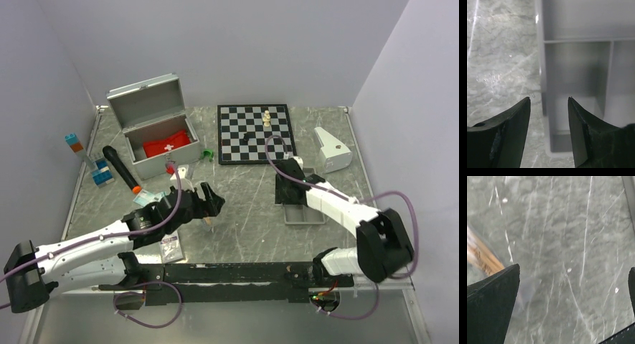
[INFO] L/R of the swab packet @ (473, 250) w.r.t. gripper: left
